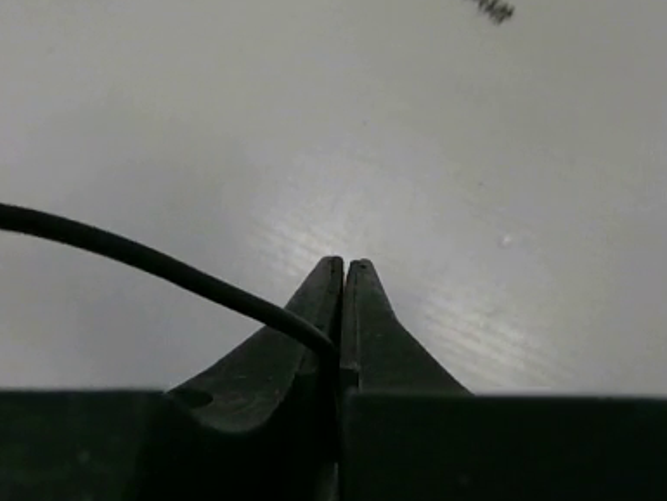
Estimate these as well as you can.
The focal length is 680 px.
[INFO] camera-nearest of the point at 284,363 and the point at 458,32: The point at 284,363
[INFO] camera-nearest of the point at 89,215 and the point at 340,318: The point at 340,318
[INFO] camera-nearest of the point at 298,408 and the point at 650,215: The point at 298,408
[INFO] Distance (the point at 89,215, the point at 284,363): 31.6 centimeters
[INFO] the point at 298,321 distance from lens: 10.5 centimeters
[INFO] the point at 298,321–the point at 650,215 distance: 21.0 centimeters
